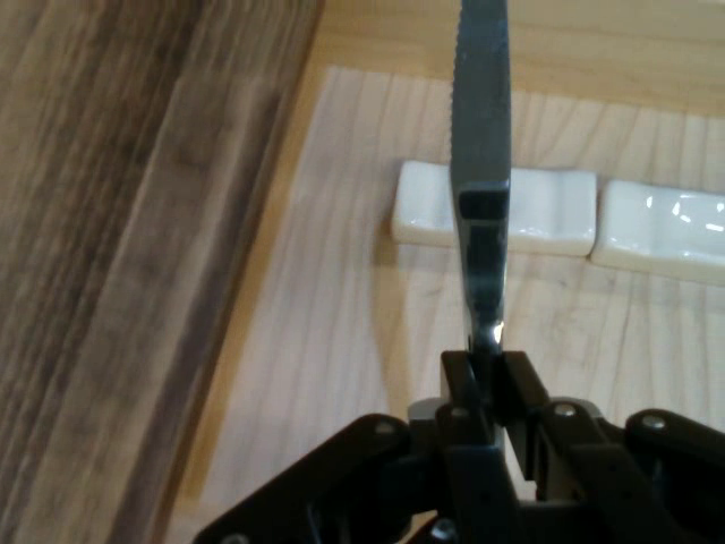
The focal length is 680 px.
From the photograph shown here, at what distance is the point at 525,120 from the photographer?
0.398m

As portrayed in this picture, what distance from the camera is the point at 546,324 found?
36.1 cm

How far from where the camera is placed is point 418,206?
366 mm

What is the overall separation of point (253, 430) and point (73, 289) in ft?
0.418

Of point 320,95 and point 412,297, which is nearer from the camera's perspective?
point 412,297

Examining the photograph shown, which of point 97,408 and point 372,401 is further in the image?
point 372,401

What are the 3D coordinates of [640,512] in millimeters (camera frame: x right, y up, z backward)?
(39, -34, -97)

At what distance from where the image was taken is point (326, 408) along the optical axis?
0.358 metres

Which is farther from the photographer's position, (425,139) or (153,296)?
(425,139)

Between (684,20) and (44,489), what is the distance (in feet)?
1.129

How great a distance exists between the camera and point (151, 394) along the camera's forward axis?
0.258 metres

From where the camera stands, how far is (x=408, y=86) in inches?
16.20

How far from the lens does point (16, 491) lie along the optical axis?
25.1 cm

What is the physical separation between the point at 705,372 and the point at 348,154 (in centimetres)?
22.2

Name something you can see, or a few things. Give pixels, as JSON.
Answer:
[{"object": "knife", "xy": [479, 170]}]

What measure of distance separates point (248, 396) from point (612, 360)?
7.45 inches

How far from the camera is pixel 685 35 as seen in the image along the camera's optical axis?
33.9 cm

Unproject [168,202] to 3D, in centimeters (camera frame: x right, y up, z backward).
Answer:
(-8.0, 2.8, -28.2)
